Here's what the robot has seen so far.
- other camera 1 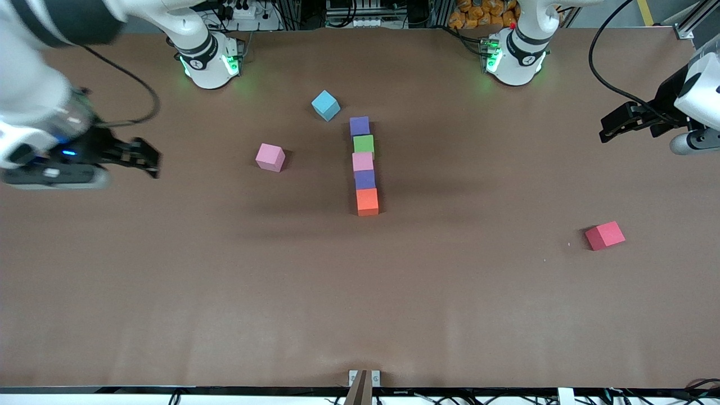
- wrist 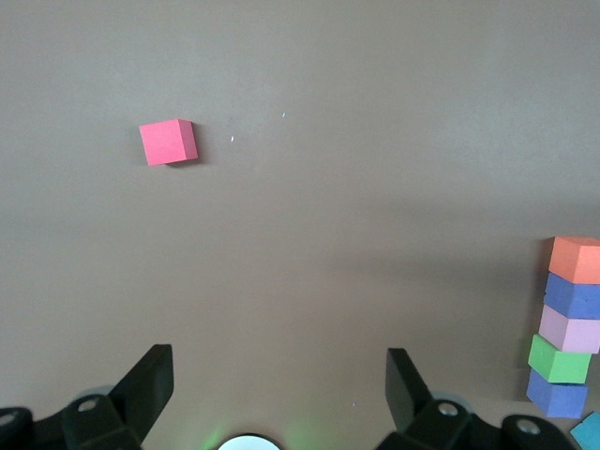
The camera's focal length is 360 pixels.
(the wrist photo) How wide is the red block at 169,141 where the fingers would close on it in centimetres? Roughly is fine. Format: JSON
{"estimate_cm": 8}
